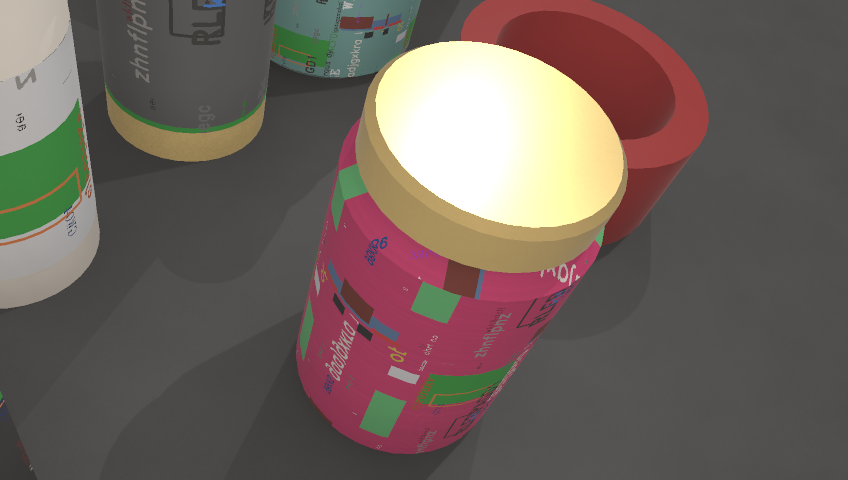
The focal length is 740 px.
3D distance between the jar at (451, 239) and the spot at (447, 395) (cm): 6
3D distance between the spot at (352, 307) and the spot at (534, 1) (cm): 19
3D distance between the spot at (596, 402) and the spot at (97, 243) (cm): 18
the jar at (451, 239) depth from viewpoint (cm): 15
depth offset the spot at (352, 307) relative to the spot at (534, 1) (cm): -14
